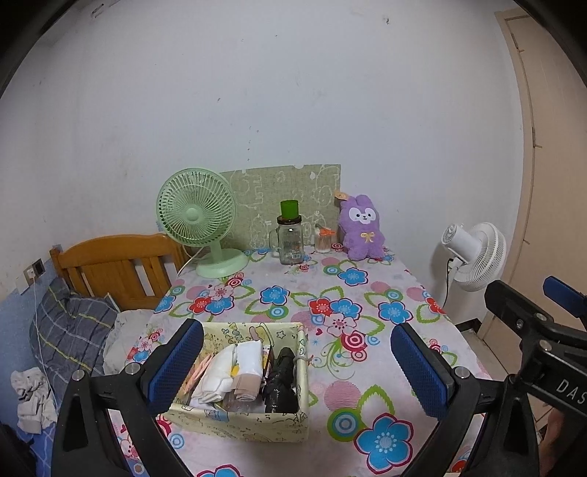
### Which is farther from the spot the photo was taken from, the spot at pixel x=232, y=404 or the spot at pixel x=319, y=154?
the spot at pixel x=319, y=154

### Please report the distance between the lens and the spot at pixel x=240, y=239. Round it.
80 centimeters

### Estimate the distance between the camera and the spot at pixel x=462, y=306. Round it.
107 centimeters

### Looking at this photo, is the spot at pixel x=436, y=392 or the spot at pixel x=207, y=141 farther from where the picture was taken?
the spot at pixel x=207, y=141

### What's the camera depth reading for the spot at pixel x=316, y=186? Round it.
74 centimeters

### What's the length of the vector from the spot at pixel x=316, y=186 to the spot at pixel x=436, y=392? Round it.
74 centimeters

